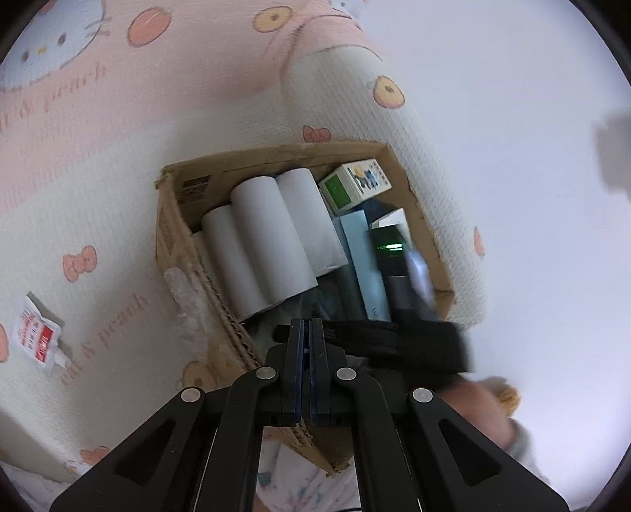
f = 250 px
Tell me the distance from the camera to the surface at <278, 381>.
approx. 7.4 centimetres
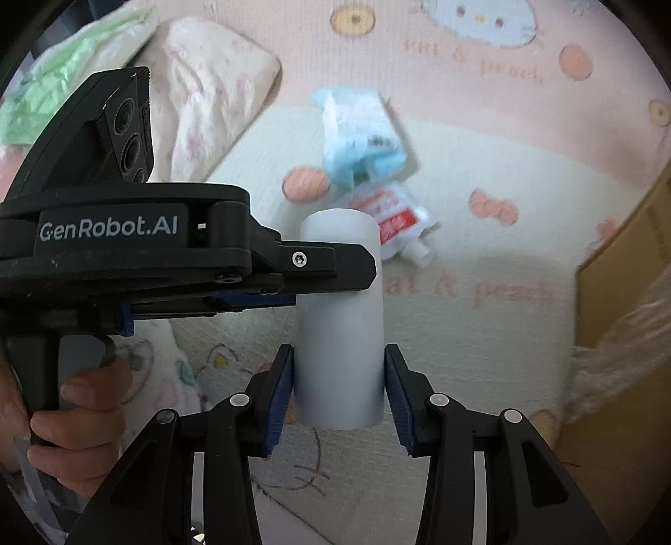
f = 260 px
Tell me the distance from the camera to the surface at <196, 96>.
approx. 24.9 centimetres
